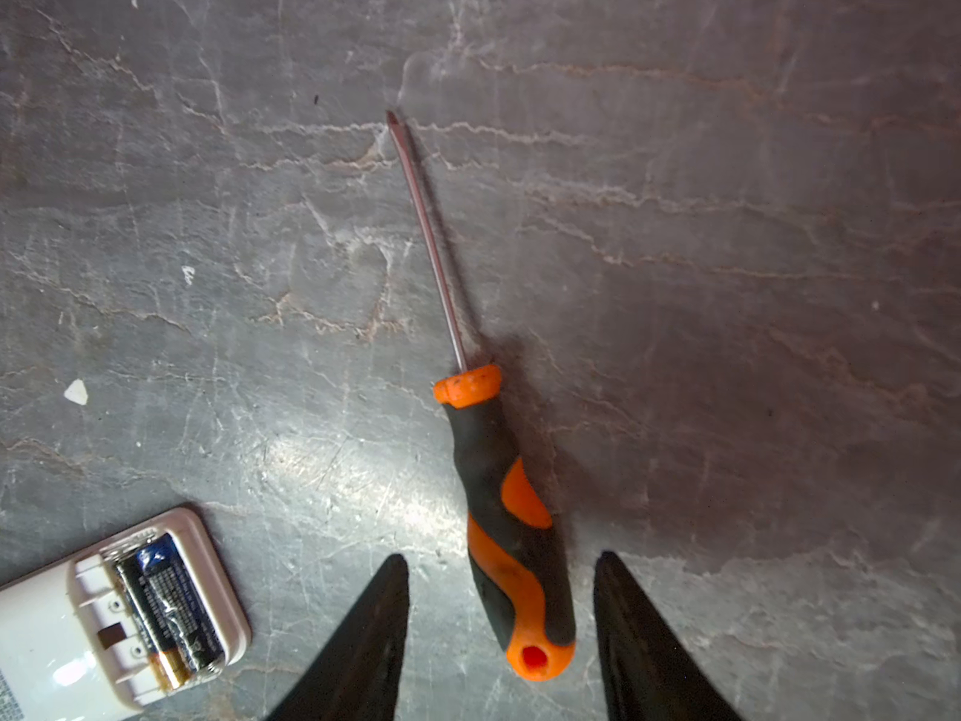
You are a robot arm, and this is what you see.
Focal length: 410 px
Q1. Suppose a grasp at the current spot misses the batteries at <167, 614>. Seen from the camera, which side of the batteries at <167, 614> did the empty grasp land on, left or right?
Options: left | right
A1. right

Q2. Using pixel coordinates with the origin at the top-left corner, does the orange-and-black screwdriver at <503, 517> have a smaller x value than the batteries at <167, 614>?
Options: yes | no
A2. no

